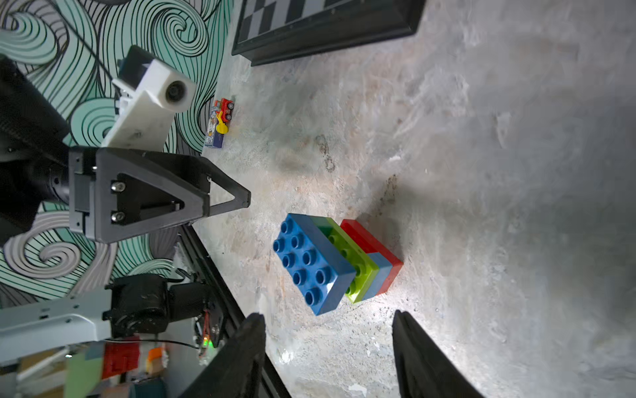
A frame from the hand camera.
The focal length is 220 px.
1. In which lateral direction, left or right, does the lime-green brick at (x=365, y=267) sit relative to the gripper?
Right
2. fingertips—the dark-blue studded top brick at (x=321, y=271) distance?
Roughly 4.0 centimetres
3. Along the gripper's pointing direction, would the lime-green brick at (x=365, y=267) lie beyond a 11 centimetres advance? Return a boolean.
False
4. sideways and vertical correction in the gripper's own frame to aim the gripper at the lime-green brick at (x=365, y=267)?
Right: 2.8 centimetres and down: 2.3 centimetres
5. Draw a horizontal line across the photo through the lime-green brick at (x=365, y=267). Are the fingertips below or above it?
Below
